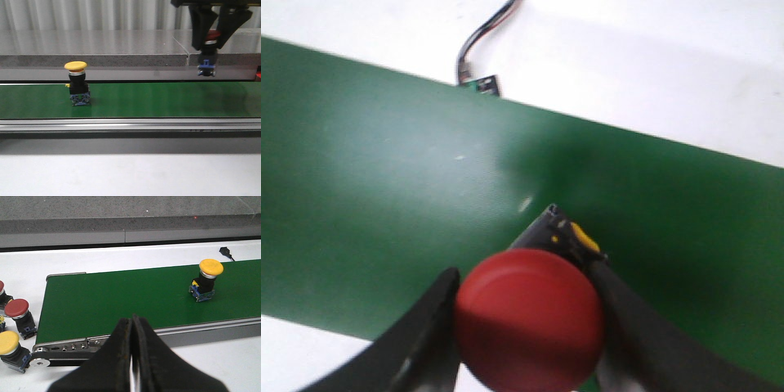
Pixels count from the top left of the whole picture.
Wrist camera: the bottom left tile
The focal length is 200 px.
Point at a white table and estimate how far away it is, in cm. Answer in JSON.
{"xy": [101, 257], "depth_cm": 56.5}
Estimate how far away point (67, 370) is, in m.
0.34
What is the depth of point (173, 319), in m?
0.34
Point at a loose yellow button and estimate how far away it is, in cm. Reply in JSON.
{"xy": [10, 349], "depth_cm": 29.2}
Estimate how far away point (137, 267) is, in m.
0.54
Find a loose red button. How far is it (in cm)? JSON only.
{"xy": [19, 314], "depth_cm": 33.7}
